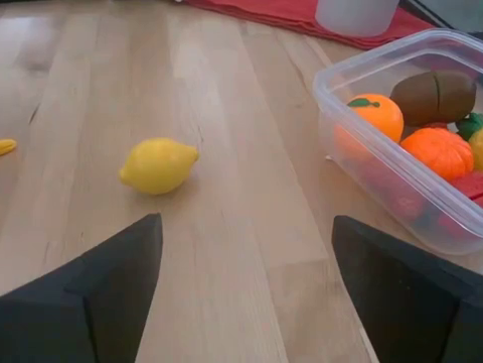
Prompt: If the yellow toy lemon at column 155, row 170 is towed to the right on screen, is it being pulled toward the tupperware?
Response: Yes.

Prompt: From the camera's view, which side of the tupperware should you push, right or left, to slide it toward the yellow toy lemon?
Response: Right.

